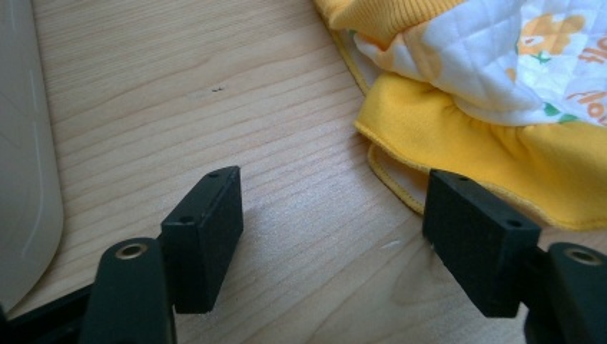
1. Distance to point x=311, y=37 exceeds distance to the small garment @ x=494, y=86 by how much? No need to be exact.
59 millimetres.
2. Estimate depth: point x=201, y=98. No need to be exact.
135 millimetres.
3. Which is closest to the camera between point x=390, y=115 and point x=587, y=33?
Point x=390, y=115.
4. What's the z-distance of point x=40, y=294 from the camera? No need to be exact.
95 millimetres.
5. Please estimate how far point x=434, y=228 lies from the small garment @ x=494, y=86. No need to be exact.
50 millimetres.
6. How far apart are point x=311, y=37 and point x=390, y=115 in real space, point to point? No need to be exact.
72 millimetres.
